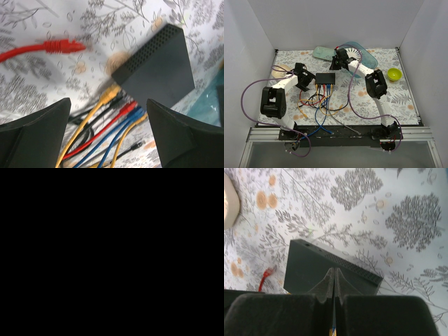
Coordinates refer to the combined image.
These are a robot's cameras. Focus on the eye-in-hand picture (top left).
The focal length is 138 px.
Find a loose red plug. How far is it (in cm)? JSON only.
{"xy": [64, 46], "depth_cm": 12.2}
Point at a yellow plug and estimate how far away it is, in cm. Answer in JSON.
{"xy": [110, 93], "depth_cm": 18.3}
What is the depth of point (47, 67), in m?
0.142
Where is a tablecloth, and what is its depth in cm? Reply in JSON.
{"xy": [35, 84], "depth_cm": 14.7}
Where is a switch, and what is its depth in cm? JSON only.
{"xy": [157, 70], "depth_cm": 18.1}
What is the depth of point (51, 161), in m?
0.102
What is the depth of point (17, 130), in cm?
6.5
